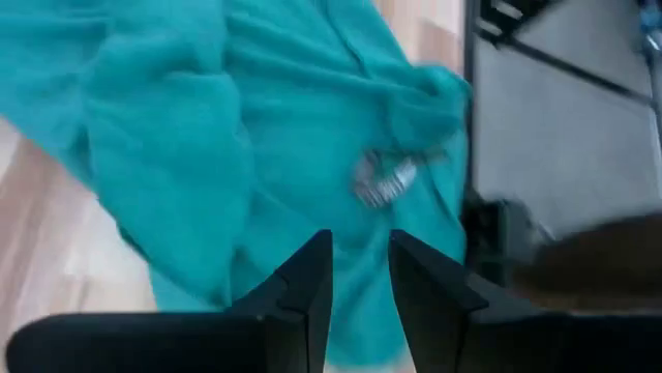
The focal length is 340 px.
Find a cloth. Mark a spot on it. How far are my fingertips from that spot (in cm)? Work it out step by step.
Where the fingertips would meet: pixel (364, 248), depth ≈ 11.0 cm
Cloth: pixel (210, 105), depth ≈ 23.4 cm
Forward = object depth - fingertip depth = 23.4 - 11.0 = 12.4 cm
Right of the fingertips ≈ -9.7 cm
Down from the fingertips ≈ -7.8 cm
Straight-line distance = sqrt(forward^2 + right^2 + down^2) = sqrt(12.4^2 + (-9.7)^2 + (-7.8)^2) = 17.6 cm
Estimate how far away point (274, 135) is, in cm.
26.2
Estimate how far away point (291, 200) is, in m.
0.254
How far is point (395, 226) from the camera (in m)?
0.276
